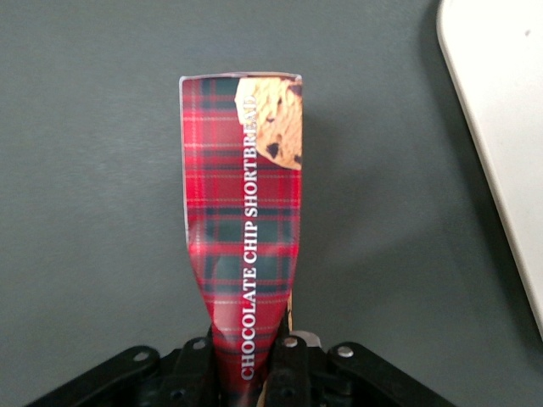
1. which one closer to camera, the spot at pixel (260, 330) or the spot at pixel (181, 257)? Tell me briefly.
The spot at pixel (260, 330), by the look of it.
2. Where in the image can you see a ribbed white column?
I don't see any ribbed white column in this image.
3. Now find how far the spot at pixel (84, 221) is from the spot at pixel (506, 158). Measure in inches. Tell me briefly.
approx 9.9 in
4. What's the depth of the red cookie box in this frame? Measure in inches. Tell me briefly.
The red cookie box sits about 4.1 in away.
